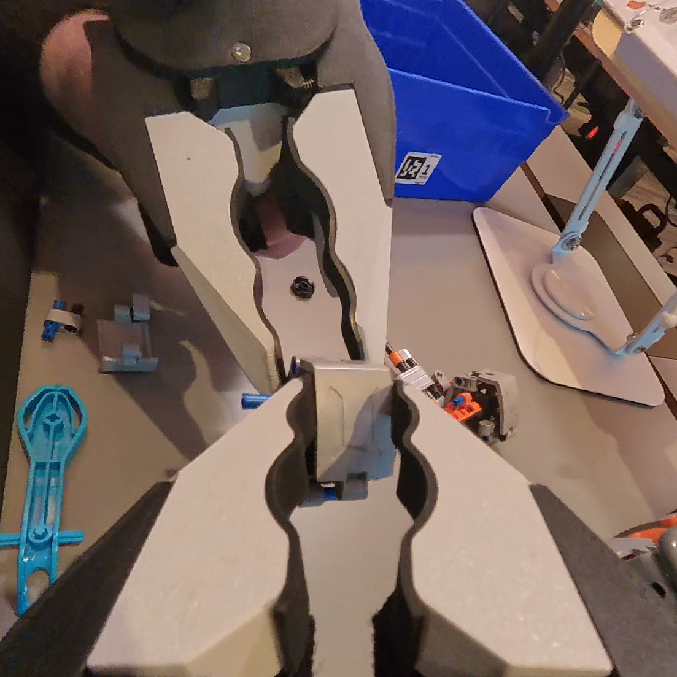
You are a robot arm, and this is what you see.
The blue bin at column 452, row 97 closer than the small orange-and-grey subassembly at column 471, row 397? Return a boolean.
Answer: false
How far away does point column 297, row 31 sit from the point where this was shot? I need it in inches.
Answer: Depth: 7.2 in.
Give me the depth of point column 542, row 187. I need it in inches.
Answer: It's 25.9 in away.
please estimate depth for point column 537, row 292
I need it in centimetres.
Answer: Somewhere near 46.5 cm.
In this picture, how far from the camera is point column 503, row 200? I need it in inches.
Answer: 22.9 in, roughly.
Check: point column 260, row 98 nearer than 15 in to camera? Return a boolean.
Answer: true
